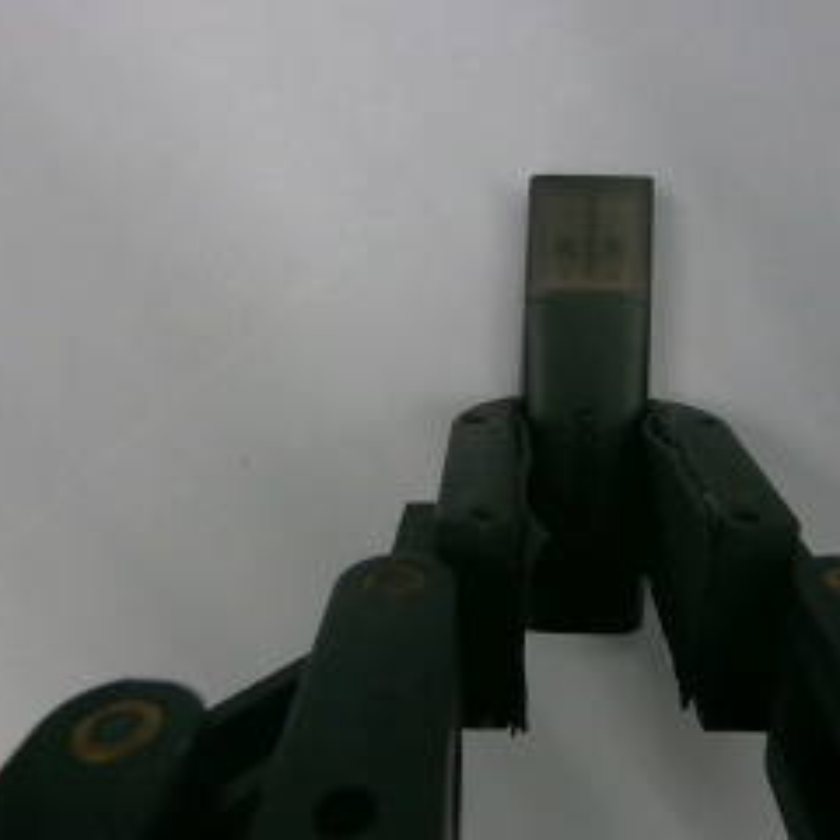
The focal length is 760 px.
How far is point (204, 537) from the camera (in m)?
0.117
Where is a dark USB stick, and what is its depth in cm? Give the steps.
Pixel: (586, 372)
Opposite edges: (578, 632), (591, 177)
Apparent size = sqrt((591 - 578)^2 + (632 - 177)^2) = 455 px
Actual size ≈ 5.2 cm
Distance from the camera = focal length * actual size / apparent size = 760 * 5.2 / 455 = 8.7 cm
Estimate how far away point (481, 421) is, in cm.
9.0
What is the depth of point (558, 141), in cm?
10.5
